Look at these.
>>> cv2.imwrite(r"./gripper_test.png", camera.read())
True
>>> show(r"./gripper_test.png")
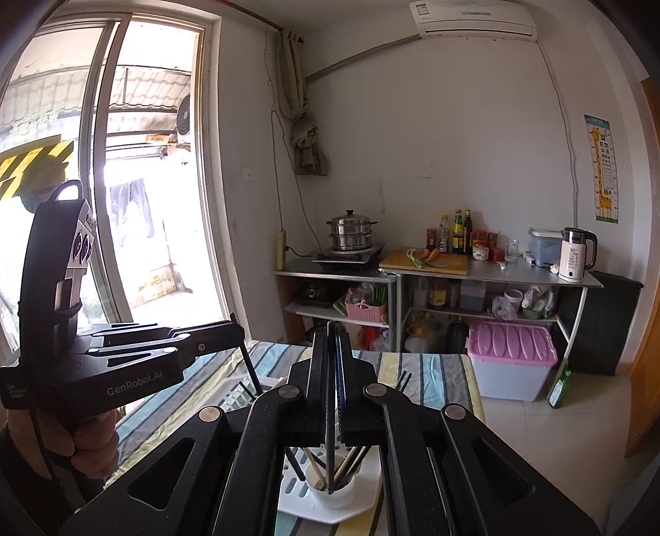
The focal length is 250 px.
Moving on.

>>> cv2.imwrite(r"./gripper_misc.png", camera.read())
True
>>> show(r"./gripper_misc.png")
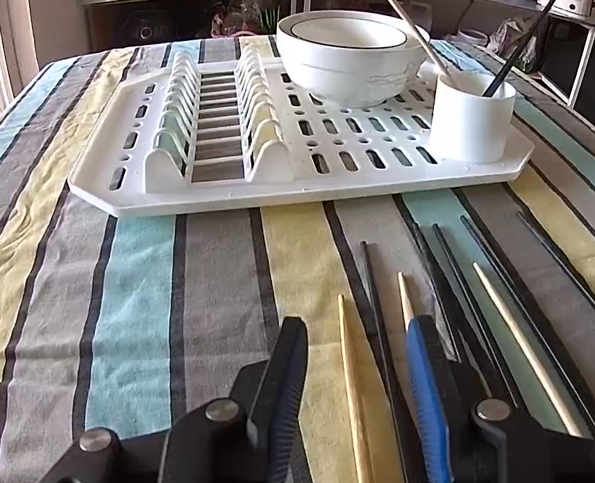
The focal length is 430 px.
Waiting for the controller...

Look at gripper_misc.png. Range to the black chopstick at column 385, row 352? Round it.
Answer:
About 19 cm.
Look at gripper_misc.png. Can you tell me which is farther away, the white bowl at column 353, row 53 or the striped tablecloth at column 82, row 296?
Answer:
The white bowl is the farther one.
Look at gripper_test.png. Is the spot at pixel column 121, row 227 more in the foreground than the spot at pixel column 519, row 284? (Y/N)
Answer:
N
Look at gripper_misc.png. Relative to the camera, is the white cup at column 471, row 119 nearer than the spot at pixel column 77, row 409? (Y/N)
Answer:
N
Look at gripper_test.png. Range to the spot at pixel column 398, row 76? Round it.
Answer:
I'd say 109 cm.
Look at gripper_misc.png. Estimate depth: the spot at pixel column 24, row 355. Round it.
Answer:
Looks like 18 cm.
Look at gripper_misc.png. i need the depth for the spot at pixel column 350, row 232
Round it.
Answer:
Its depth is about 25 cm.
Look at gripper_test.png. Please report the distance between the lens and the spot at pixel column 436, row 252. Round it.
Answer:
About 117 cm from the camera.
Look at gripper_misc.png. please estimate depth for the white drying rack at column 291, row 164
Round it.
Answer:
Around 27 cm.
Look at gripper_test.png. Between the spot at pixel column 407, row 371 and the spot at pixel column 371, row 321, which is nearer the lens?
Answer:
That would be the spot at pixel column 407, row 371.
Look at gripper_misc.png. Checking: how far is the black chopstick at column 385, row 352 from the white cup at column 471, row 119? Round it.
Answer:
I get 18 cm.
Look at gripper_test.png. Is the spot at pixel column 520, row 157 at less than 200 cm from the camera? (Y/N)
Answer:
Y
